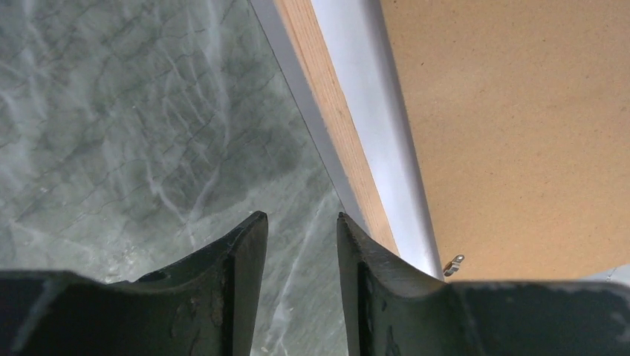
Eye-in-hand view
does the gripper need to shift right to line up with the brown board at (x=501, y=185)
Write 1 for yes and 0 for no.

1

Guess how far the brown board at (x=501, y=185) is from the lens.

8.6 inches

